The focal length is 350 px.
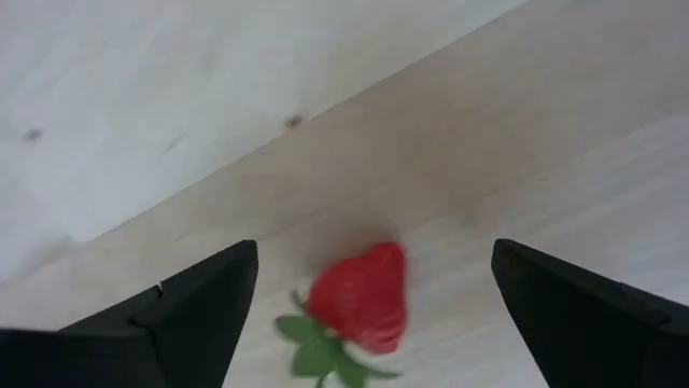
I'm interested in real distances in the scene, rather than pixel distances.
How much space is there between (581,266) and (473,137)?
0.062m

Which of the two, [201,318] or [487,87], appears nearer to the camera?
[201,318]

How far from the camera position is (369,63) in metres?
0.101

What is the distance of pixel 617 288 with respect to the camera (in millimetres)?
71

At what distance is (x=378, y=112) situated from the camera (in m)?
0.106

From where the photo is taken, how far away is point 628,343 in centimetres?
6.1

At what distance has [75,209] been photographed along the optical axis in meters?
0.121

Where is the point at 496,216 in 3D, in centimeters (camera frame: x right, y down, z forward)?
(5.0, 0.6, 11.5)

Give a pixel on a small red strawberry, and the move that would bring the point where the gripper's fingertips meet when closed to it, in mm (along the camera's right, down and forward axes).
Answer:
(361, 296), offset (-5, 14, 6)

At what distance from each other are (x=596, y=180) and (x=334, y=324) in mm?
98

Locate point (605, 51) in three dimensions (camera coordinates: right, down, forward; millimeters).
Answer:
(73, -41, 97)

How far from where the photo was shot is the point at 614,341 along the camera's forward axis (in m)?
0.064

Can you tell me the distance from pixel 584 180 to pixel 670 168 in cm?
2.6

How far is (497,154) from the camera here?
0.108 meters

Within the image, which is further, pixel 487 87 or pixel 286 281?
pixel 286 281

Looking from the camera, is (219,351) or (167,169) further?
(167,169)

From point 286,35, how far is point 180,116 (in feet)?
0.138

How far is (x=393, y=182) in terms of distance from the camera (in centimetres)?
11.3
